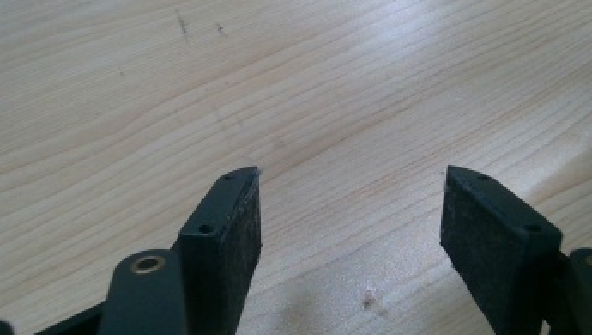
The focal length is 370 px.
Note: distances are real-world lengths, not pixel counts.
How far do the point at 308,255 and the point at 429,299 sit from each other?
47 millimetres

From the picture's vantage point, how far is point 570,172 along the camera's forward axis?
142mm

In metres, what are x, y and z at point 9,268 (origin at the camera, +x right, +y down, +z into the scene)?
(-0.121, 0.043, 0.162)

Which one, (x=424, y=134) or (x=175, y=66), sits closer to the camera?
(x=424, y=134)

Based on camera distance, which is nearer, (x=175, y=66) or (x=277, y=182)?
(x=277, y=182)

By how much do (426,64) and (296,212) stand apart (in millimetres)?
103

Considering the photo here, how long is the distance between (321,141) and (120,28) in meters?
0.168

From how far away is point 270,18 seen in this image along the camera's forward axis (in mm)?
230

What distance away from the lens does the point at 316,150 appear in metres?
0.170

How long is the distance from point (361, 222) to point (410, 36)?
4.49 inches

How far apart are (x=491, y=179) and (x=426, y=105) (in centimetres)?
9.1

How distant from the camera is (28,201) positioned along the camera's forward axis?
0.593 feet

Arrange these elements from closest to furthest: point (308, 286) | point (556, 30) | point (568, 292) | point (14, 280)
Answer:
point (568, 292), point (308, 286), point (14, 280), point (556, 30)

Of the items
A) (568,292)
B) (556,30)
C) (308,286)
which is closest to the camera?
(568,292)

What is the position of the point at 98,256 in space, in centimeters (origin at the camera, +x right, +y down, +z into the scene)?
(-8.2, 3.7, 15.8)

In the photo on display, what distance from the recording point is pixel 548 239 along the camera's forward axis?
65mm

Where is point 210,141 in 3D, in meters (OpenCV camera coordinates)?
(-0.041, -0.012, 0.183)

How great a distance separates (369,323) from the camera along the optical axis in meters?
0.125

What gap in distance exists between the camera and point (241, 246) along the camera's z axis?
0.086 metres

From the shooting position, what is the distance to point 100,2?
272 mm

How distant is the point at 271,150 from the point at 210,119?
0.040 metres

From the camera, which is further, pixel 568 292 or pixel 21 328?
pixel 21 328

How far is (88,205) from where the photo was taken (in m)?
0.174
